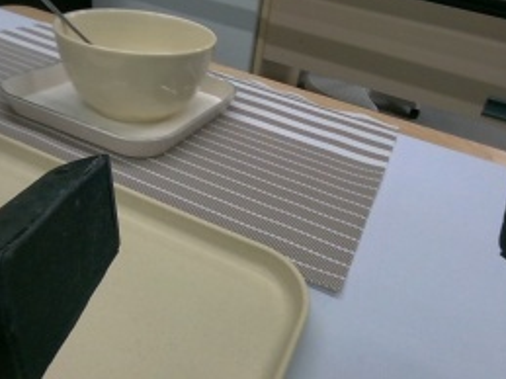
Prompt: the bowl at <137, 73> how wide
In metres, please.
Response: ~0.100 metres

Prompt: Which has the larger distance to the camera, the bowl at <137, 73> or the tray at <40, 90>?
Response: The tray

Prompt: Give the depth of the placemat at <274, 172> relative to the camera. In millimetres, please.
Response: ~308 millimetres

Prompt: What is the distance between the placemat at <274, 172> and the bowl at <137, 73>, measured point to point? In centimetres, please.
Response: ~11.8 centimetres

